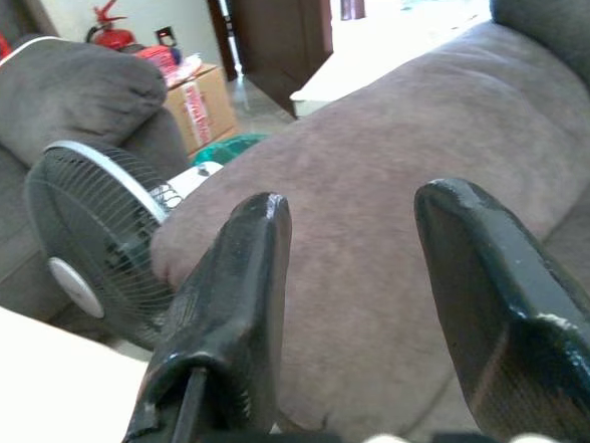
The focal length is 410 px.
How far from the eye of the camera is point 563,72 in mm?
500

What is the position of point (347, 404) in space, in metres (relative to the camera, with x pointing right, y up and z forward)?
(0.036, -0.123, 0.273)

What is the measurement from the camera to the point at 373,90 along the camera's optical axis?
0.455 meters

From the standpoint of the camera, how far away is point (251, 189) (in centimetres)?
34.0

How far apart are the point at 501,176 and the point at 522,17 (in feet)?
0.971

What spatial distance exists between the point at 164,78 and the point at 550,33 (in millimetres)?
601

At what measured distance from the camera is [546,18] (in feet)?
1.668

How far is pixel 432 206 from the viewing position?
0.090m

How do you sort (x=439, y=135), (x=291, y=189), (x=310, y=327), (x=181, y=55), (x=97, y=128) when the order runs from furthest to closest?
1. (x=181, y=55)
2. (x=97, y=128)
3. (x=439, y=135)
4. (x=291, y=189)
5. (x=310, y=327)

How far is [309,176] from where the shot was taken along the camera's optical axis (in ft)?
1.123

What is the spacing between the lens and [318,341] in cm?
27.4

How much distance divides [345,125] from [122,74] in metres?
0.465

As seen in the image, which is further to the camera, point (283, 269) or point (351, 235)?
point (351, 235)

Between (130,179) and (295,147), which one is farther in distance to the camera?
(130,179)

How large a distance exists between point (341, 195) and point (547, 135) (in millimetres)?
270

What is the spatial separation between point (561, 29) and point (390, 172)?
35.0cm

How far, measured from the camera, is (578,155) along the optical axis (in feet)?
1.508

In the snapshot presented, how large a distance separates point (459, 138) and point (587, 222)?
0.592 ft

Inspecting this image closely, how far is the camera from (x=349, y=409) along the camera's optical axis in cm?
27.3

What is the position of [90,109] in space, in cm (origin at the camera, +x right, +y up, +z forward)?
(-32.8, 17.9, 64.8)

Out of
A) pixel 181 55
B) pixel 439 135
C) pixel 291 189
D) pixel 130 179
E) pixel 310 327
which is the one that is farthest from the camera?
pixel 181 55

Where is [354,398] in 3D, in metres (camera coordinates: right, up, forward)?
(0.040, -0.119, 0.273)

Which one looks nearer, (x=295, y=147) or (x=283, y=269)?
(x=283, y=269)
